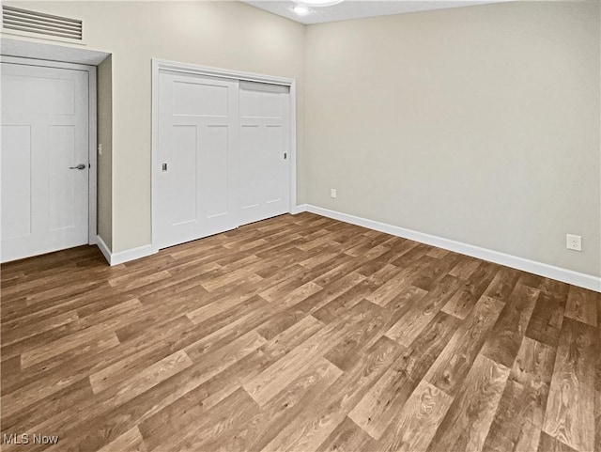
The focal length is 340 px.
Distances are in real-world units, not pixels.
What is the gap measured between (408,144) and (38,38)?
3.78m

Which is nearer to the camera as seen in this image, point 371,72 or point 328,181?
point 371,72

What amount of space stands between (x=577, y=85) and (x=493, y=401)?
9.30 ft

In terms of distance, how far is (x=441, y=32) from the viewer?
12.2ft

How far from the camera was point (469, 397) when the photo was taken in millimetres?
1815

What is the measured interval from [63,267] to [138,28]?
2.44m

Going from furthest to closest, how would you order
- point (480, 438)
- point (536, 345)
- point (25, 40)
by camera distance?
point (25, 40) → point (536, 345) → point (480, 438)

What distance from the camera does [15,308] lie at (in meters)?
2.59

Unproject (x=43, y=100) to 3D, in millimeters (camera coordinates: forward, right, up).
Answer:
(3414, -2601, 1274)

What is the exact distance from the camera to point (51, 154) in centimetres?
355

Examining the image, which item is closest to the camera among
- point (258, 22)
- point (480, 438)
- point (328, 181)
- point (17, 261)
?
point (480, 438)

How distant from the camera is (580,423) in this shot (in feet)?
5.44

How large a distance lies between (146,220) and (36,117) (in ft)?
4.79

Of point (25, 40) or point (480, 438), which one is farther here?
point (25, 40)

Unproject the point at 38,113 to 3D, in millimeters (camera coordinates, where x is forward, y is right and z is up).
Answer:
(3412, -2647, 1140)

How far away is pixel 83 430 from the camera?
157 centimetres

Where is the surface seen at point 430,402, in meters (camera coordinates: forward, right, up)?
(1.78, 0.68, -0.93)

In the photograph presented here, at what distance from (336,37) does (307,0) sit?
1.29m

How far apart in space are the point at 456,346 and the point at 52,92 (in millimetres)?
4359

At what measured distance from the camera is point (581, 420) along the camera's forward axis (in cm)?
168

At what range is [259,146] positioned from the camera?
4.78 m

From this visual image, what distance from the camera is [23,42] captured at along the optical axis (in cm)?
270
